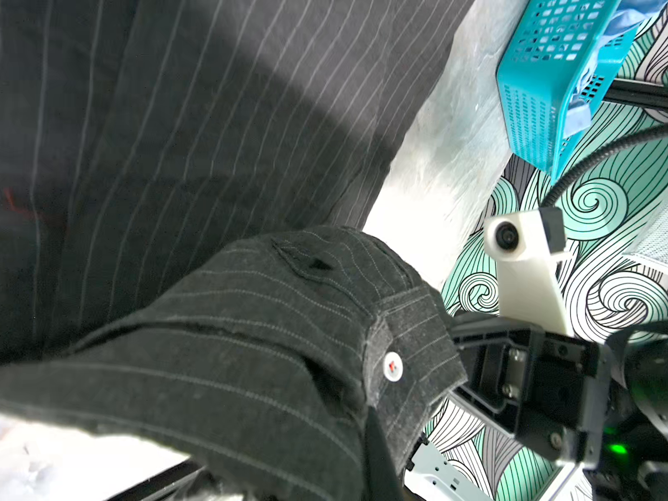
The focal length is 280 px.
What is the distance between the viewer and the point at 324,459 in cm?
6.1

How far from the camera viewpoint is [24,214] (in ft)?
0.386

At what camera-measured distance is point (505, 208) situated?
0.704m

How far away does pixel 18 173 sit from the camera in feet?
0.371

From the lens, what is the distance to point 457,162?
42.6cm

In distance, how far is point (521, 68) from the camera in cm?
35.7

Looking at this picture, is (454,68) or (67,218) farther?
(454,68)

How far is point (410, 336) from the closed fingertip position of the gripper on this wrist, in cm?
6.0

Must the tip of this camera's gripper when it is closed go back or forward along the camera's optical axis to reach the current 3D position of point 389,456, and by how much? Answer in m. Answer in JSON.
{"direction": "back", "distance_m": 0.025}

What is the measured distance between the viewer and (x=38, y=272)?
12.7 cm

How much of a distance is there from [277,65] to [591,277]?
780 mm

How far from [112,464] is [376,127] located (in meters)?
0.321

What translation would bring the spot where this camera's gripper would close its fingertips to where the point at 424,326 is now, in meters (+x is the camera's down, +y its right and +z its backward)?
(-0.015, 0.044, -0.054)

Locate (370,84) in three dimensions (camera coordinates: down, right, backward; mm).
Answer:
(-122, 30, -222)

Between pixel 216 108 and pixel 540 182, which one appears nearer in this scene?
pixel 216 108

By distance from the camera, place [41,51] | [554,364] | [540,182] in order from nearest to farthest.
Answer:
[41,51], [554,364], [540,182]

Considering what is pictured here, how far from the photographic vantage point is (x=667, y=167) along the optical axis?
54.1cm

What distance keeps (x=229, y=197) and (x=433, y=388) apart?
0.487ft

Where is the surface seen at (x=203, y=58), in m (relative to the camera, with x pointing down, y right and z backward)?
(-0.081, -0.058, -0.132)

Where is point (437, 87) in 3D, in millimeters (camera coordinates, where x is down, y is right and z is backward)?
(-165, 114, -303)

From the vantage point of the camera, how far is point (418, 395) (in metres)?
0.131

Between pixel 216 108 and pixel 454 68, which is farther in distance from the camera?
pixel 454 68

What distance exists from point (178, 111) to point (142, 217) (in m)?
0.051

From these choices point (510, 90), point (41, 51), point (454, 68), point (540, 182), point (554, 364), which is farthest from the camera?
point (540, 182)

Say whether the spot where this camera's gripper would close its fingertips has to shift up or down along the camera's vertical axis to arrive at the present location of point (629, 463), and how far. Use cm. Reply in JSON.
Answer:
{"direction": "down", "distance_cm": 9.3}

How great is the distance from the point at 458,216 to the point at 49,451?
0.594 m

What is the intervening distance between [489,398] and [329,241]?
0.136 meters
